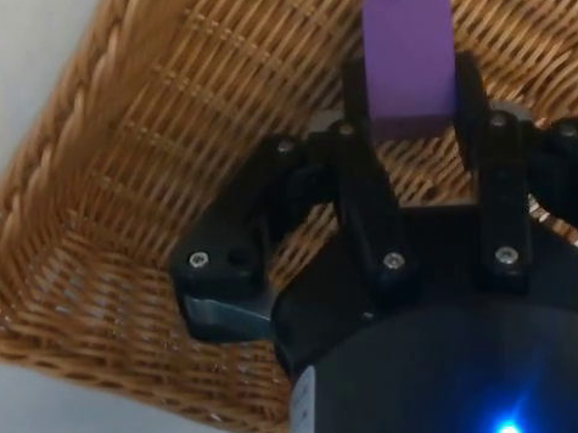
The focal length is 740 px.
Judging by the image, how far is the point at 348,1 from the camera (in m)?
0.272

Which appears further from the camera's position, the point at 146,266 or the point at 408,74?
the point at 146,266

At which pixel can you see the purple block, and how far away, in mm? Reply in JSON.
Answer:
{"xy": [407, 61], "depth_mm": 215}

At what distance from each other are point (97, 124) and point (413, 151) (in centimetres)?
12.8

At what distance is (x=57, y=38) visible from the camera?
0.286 metres

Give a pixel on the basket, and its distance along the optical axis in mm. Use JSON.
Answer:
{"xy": [128, 186], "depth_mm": 313}

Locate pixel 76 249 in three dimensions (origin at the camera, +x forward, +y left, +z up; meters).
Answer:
(0.322, 0.092, -0.014)

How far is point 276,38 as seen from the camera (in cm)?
27.9

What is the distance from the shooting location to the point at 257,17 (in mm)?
275

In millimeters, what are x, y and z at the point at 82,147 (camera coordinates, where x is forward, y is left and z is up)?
(262, 73, 24)

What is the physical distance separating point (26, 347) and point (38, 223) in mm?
49

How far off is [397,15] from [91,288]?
0.181m

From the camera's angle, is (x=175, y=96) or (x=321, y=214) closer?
(x=175, y=96)

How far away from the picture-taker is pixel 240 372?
34.4cm

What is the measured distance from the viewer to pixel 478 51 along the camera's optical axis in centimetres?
28.5

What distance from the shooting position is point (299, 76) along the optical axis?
28.7 centimetres

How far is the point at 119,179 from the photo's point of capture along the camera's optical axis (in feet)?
1.020

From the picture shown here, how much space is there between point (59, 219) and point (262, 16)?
123 millimetres

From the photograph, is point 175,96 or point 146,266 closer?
point 175,96
